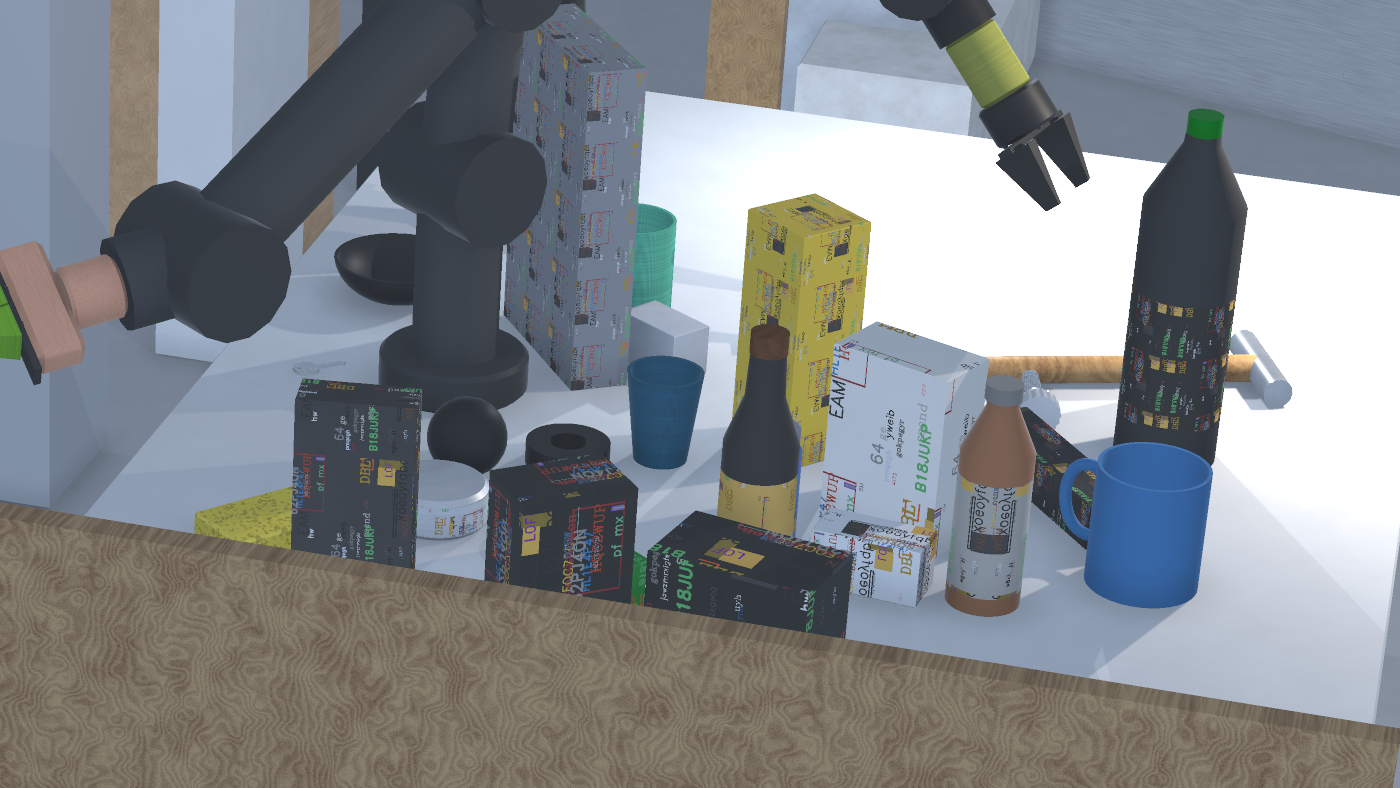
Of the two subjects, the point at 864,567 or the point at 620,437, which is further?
the point at 620,437

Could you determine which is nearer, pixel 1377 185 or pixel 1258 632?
pixel 1258 632

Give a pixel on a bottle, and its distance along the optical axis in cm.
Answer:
(992,506), 311.6 cm

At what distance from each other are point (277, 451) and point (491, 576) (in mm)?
431

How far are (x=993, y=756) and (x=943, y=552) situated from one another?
0.89 metres

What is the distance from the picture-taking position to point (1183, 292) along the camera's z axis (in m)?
3.35

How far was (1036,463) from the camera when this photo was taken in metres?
3.33

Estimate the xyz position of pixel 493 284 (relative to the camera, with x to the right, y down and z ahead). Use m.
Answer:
(-0.176, -0.093, 3.424)

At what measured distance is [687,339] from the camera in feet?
11.52

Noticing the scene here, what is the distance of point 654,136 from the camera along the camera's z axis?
13.363 ft

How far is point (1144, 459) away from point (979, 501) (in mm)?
184

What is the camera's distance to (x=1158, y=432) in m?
3.40

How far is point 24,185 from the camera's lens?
476.0 cm

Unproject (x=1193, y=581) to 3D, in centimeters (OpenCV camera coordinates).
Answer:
(39.4, 15.0, 320.0)

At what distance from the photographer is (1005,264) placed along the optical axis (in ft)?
12.54

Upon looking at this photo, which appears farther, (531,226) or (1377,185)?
(1377,185)

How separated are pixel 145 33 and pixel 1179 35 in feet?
6.21

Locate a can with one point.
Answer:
(450, 500)

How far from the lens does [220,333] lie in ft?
10.31
